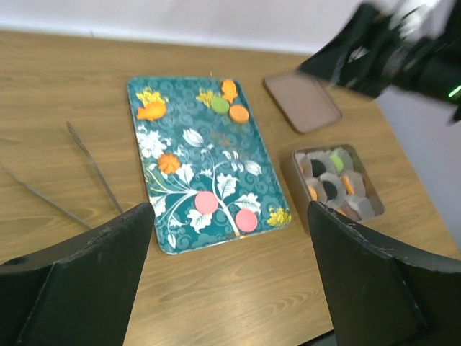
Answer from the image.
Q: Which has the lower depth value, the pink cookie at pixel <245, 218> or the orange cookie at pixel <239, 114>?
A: That would be the pink cookie.
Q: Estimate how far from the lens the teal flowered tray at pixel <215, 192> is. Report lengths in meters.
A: 0.541 meters from the camera.
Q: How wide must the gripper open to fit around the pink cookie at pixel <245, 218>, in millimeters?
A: Best guess: 42 millimeters.
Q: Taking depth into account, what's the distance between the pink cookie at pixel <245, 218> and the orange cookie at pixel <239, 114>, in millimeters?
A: It comes to 241 millimeters.
